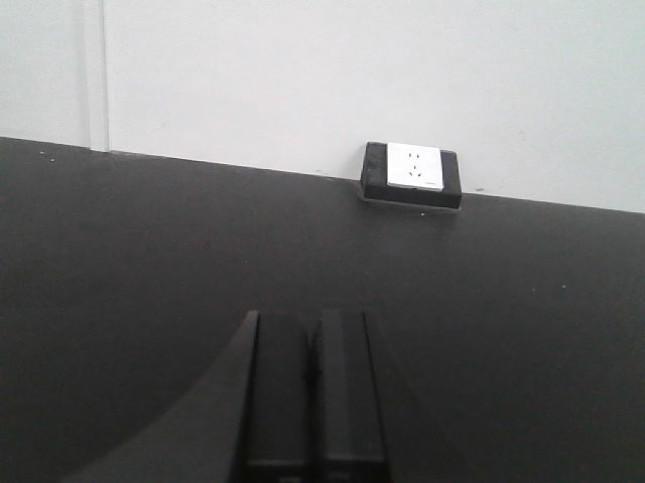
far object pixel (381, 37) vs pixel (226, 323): Pixel (381, 37).
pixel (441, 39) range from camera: 30 in.
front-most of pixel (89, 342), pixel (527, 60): Pixel (89, 342).
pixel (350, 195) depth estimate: 30 in.
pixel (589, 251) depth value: 26 in.
